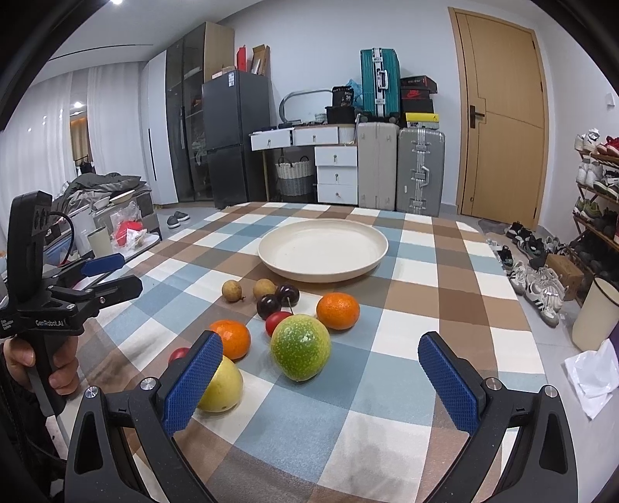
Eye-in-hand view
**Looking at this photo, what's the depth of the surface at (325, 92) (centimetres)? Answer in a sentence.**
Seen from the camera, the surface at (325, 92) lies at a depth of 225.6 centimetres.

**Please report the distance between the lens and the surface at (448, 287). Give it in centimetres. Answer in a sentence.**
The distance from the camera to the surface at (448, 287) is 31.3 centimetres.

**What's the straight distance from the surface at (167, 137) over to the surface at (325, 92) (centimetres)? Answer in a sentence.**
The distance of the surface at (167, 137) from the surface at (325, 92) is about 233.9 centimetres.

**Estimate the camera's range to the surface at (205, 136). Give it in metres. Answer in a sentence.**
The depth of the surface at (205, 136) is 2.475 metres.

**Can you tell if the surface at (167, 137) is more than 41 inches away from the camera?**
Yes

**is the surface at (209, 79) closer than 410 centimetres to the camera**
Yes

